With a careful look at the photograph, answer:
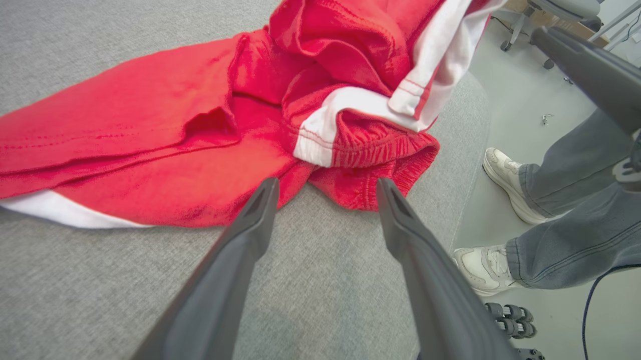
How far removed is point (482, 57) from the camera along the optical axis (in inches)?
56.64

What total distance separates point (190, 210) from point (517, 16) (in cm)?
253.3

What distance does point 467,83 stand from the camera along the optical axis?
14.02 inches

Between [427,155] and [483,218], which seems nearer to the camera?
[427,155]

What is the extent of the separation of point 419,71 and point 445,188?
0.471ft

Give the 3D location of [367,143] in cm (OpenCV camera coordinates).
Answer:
(2.5, -1.5, 12.8)

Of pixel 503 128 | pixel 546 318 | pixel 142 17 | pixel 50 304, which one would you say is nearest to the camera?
pixel 50 304

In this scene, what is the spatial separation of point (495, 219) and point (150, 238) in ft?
2.826

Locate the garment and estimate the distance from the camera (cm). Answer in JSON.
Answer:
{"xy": [149, 124], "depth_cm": 12.6}

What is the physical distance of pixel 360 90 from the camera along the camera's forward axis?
5.12 inches

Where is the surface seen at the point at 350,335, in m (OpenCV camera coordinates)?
(0.018, 0.092, 0.137)

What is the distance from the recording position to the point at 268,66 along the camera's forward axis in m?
0.165

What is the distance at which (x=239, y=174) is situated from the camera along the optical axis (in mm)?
130

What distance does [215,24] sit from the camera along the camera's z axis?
0.227m

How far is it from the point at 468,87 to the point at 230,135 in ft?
1.178

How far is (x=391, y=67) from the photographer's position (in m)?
0.128

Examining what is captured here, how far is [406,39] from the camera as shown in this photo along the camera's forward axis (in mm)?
128

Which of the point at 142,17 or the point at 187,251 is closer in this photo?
the point at 187,251
